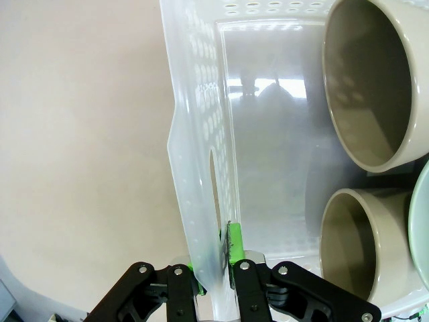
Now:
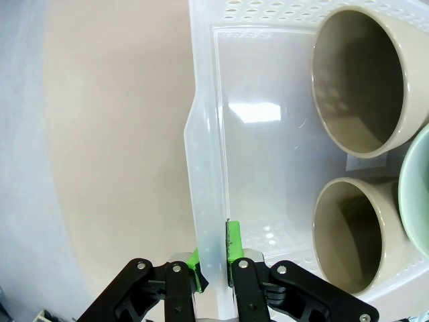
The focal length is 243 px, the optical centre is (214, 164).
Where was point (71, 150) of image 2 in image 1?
out of view
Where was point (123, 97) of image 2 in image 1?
out of view
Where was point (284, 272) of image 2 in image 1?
on the gripper
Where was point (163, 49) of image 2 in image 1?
out of view
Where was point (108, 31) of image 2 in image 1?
out of view
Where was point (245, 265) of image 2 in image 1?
on the gripper
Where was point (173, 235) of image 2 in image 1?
[18, 209]
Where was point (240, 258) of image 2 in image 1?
on the gripper
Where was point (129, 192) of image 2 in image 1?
out of view
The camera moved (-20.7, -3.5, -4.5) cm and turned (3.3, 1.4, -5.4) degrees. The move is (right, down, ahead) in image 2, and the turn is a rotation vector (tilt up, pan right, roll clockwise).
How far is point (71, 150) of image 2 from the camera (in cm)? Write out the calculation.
Match in image 1: out of view, so can't triangulate
Depth ≈ 24.7 cm
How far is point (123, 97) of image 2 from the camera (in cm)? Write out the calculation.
Match in image 1: out of view, so can't triangulate
Depth ≈ 22.0 cm
